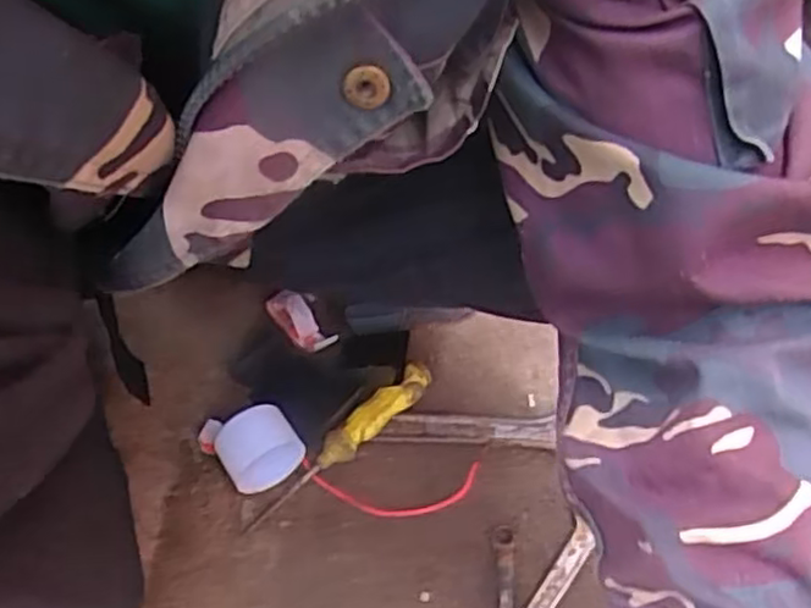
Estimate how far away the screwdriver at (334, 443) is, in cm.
65.3
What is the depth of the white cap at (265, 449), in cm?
63.3
